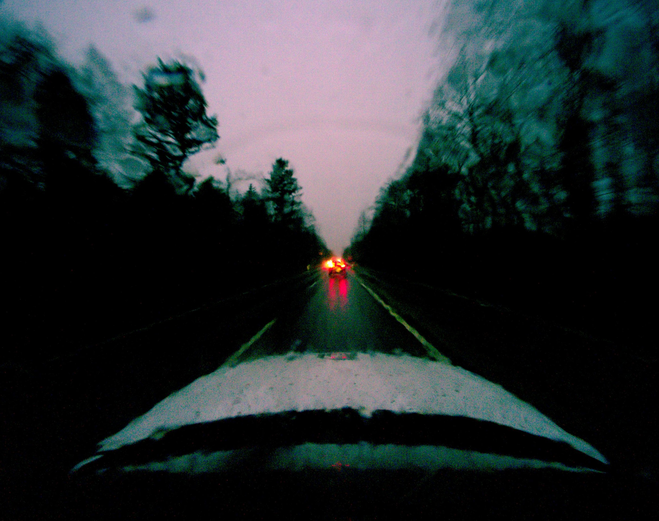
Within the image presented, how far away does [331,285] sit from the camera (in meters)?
23.4

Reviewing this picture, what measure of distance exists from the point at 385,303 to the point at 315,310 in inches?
100.0

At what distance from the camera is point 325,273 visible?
23529 mm

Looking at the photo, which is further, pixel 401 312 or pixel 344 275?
pixel 344 275

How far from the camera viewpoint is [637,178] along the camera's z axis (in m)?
9.24

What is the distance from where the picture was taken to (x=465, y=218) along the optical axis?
721 inches

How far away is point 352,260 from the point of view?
49.4 m

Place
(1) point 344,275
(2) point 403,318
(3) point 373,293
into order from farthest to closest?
1. (1) point 344,275
2. (3) point 373,293
3. (2) point 403,318

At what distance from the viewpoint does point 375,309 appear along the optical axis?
7.68 m

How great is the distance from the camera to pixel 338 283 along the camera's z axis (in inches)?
926

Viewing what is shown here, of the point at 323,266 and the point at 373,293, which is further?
the point at 323,266

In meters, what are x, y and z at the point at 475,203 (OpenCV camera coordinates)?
(11.58, -4.51, 20.16)

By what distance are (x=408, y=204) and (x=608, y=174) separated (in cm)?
1983

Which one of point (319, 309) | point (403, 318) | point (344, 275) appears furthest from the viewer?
point (344, 275)

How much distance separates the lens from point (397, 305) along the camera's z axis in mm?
8649

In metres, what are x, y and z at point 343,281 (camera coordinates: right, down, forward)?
(0.87, 2.15, 23.45)

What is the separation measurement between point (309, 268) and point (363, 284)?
112 feet

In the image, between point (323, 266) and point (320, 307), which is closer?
point (320, 307)

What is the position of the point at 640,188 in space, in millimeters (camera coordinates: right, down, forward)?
(9678, -2209, 7790)

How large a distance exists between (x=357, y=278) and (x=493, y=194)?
11.5 m

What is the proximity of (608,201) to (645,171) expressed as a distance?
2.54 meters

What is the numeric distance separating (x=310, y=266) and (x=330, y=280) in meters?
26.5

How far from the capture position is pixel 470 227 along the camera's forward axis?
17399 millimetres
